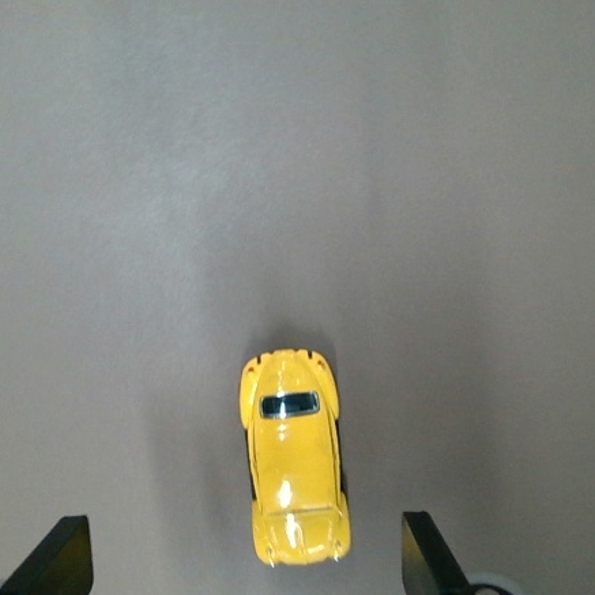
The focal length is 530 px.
gripper aperture needed for the yellow beetle car at <287, 400>? Answer in mm. A rough figure will do. About 42 millimeters.
What's the range from the camera to the yellow beetle car at <287, 400>? Answer in mm. A rough figure will do. About 240 millimeters.
What's the physical length of the yellow beetle car at <287, 400>? Answer in mm. A rough figure will do. About 101 millimeters.
